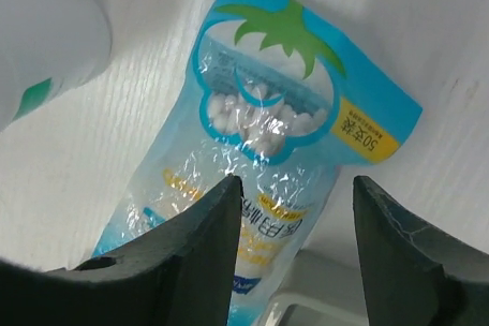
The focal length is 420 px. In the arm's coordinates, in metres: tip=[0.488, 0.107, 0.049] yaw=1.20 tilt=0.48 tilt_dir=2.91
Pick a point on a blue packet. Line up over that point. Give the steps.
Blue packet: pixel (269, 157)
Spot straight below the gripper: (300, 165)
Error right in the picture ≈ -0.012 m
Error up in the picture ≈ 0.003 m
Picture right, in the arm's axes = (cos(yaw), sin(yaw)) = (cos(1.20), sin(1.20)) = (0.362, 0.932)
Picture up, in the arm's axes = (-sin(yaw), cos(yaw)) = (-0.932, 0.362)
Move = error right × picture right + error up × picture up = -0.012 × (0.362, 0.932) + 0.003 × (-0.932, 0.362) = (-0.007, -0.010) m
New position = tip + move = (0.488, 0.107) + (-0.007, -0.010) = (0.481, 0.097) m
Distance to move = √((-0.007)² + (-0.010)²) = 0.012 m
Lined up before the move (within 0.02 m)? 0.012 < 0.02, so yes
